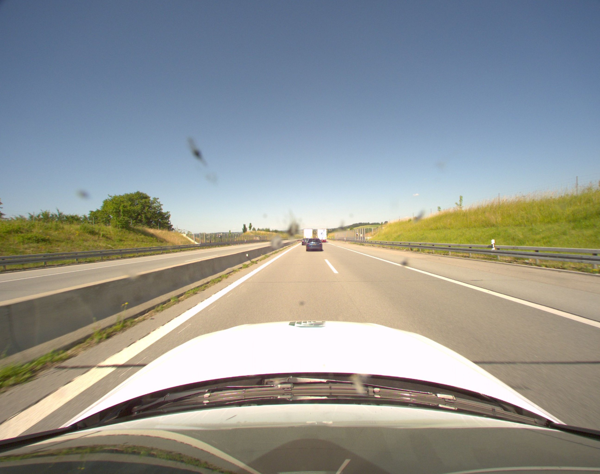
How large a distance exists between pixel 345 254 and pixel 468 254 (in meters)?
8.79

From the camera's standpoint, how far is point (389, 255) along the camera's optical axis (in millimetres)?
17438

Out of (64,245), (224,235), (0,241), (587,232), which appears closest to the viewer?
(587,232)

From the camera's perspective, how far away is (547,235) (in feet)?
39.9

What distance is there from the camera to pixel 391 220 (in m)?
44.8

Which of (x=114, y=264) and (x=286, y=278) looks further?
(x=114, y=264)

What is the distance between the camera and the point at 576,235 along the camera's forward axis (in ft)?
36.2

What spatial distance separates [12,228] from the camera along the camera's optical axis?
17.0 meters

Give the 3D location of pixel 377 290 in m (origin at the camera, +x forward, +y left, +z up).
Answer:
(6.27, -2.05, -1.50)

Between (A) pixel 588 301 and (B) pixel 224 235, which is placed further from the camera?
(B) pixel 224 235

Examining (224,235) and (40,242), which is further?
(224,235)

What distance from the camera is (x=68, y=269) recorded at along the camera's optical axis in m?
13.4

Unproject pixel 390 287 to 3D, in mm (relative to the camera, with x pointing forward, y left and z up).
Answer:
(6702, -2570, -1512)

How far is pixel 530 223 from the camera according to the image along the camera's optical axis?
46.7ft

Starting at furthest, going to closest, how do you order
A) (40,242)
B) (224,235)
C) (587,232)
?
(224,235), (40,242), (587,232)

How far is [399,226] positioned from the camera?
3666 cm

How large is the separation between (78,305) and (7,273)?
16.1m

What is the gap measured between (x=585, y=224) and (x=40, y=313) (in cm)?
1932

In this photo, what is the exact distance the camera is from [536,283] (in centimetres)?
683

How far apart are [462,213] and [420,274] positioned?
60.3ft

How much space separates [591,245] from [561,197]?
6.01 m

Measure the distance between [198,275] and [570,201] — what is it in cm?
2026

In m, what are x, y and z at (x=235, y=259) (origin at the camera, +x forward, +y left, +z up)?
(11.20, 3.40, -1.19)
